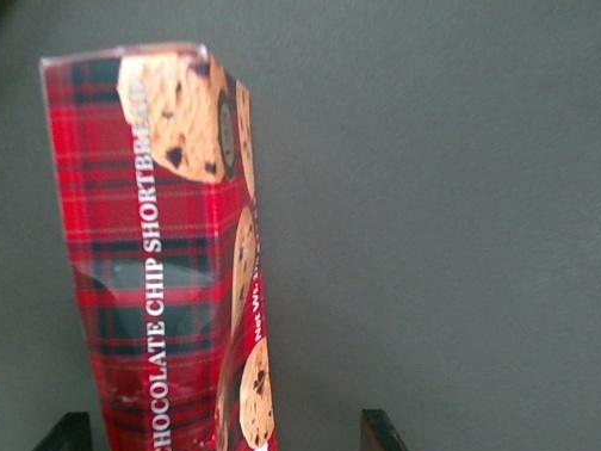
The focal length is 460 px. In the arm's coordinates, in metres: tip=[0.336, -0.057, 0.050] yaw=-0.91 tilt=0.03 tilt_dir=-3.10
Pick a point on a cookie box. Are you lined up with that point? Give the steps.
Cookie box: at (150, 121)
Spot straight below the gripper: (222, 412)
Error right in the picture: about -0.011 m
Error up in the picture: about 0.095 m
Picture right, in the arm's axes = (cos(yaw), sin(yaw)) = (cos(-0.91), sin(-0.91)) = (0.614, -0.790)
Picture up, in the arm's axes = (-sin(yaw), cos(yaw)) = (0.790, 0.614)
Move = error right * picture right + error up * picture up = -0.011 * (0.614, -0.790) + 0.095 * (0.790, 0.614) = (0.068, 0.067) m
New position = tip + move = (0.336, -0.057) + (0.068, 0.067) = (0.404, 0.010) m
Distance to move = sqrt(0.068^2 + 0.067^2) = 0.095 m
Lined up (within 0.02 m)? 0.095 >= 0.02, so no
